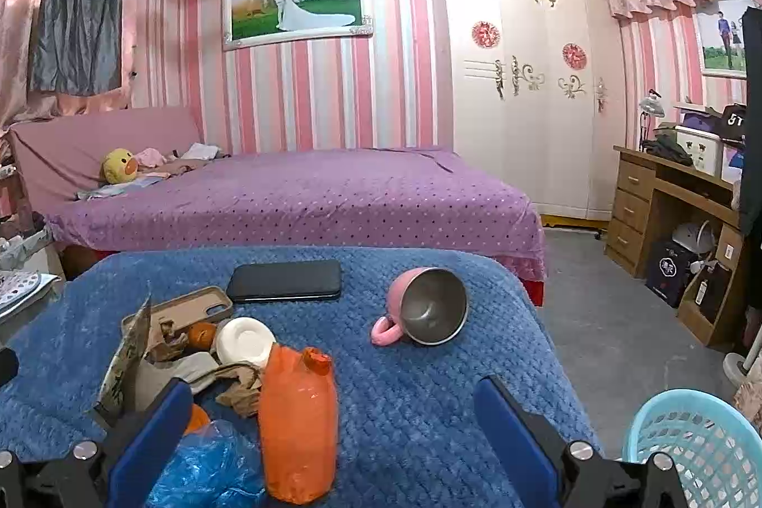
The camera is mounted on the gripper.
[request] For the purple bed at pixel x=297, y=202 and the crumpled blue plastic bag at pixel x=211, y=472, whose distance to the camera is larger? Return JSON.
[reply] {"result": "purple bed"}
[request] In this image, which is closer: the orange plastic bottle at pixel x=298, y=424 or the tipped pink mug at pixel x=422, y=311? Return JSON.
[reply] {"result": "orange plastic bottle"}
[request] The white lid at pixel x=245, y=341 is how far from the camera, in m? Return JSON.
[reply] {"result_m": 0.317}
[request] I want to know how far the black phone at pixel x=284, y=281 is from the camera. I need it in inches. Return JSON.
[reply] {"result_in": 18.0}
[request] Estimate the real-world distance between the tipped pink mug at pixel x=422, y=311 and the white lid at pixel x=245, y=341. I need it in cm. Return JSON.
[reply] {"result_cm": 18.6}
